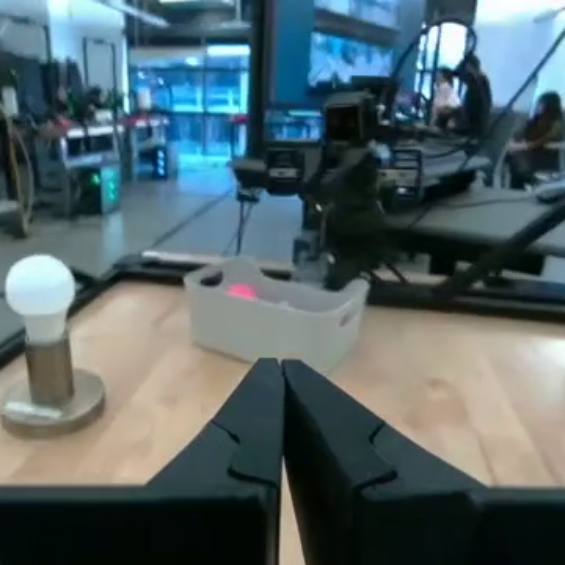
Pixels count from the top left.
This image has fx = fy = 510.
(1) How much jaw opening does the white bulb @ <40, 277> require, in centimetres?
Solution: 5.5 cm
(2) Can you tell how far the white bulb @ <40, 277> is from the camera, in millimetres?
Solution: 432 mm
